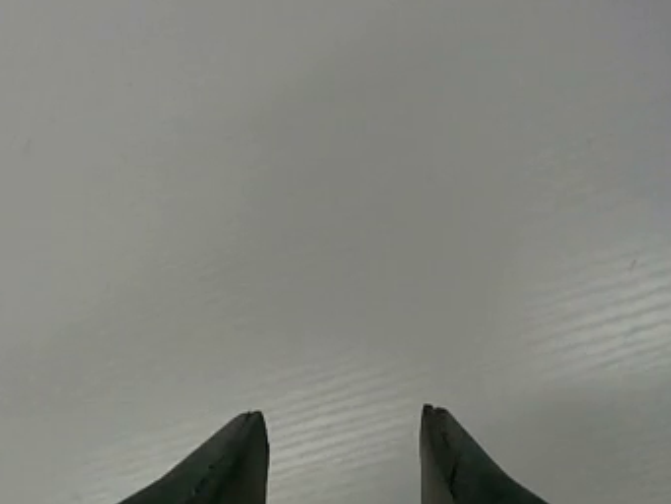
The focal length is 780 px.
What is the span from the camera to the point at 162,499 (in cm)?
9.9

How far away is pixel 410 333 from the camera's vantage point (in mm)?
300

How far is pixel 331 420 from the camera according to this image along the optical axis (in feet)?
0.990

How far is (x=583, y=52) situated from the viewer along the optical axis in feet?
0.989

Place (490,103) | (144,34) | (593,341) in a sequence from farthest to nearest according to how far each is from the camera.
(144,34) > (490,103) > (593,341)

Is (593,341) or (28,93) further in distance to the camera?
(28,93)

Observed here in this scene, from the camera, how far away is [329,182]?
321 millimetres

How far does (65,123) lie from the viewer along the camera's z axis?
1.194ft

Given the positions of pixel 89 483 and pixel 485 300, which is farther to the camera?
pixel 89 483

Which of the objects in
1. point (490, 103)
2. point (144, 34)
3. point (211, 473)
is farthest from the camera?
point (144, 34)

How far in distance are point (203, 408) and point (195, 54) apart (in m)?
0.153

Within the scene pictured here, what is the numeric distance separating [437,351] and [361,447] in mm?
48

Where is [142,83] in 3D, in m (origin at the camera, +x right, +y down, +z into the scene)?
(-0.085, -0.074, 0.356)

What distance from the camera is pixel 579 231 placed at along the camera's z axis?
289mm

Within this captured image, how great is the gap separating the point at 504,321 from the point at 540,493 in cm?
6.4

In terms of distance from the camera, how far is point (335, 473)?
298 millimetres

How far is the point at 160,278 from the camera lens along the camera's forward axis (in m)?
0.335

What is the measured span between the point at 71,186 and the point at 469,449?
0.927 feet

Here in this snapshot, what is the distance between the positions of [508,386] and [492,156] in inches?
3.50

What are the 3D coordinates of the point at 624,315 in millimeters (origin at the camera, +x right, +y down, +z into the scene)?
(105, 23, 278)

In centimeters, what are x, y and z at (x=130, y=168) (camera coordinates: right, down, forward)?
(-8.9, -3.6, 34.9)

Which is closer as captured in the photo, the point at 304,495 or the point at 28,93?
the point at 304,495

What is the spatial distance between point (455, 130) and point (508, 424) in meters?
0.116
